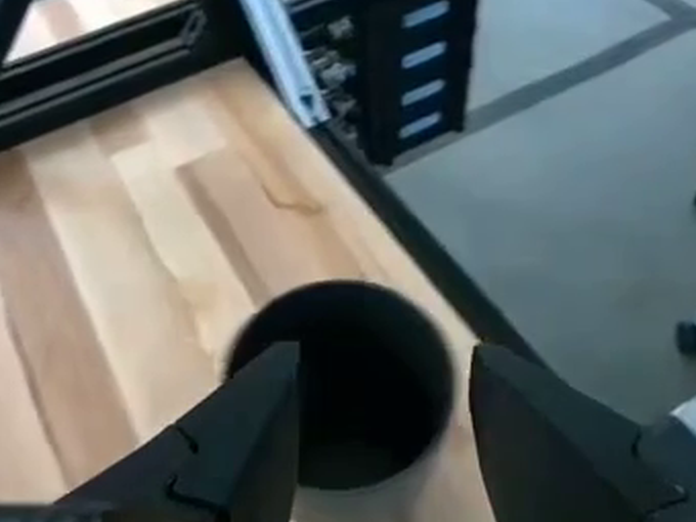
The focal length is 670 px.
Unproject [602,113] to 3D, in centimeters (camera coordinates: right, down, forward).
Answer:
(67.5, -39.1, 176.7)

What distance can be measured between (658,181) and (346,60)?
125.6cm

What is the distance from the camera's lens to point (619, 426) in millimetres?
76

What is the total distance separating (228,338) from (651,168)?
1.520 m

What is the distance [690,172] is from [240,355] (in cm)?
166.3

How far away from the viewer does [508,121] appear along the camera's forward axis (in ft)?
5.803

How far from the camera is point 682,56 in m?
1.887

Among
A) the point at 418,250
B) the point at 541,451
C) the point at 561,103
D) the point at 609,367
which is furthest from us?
the point at 561,103

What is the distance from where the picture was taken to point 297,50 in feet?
1.530

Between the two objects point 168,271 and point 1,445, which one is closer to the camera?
point 1,445

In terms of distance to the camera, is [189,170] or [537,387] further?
[189,170]

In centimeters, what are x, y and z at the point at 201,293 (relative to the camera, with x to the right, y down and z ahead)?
(-8.8, 2.0, 39.5)

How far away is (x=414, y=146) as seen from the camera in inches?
27.99

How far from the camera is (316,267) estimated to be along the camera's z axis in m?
0.402

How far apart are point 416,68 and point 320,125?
19.6 centimetres

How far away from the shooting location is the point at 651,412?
125.9 centimetres

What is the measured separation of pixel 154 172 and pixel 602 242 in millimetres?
1263

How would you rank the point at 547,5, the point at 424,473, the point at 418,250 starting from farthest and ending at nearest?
the point at 547,5 > the point at 418,250 > the point at 424,473

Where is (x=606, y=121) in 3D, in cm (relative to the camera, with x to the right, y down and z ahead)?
(67.7, -36.4, 174.3)

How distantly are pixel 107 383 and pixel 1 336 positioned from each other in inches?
3.11

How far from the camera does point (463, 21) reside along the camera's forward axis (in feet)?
2.026

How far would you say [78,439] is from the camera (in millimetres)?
344

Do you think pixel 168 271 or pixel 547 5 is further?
pixel 547 5
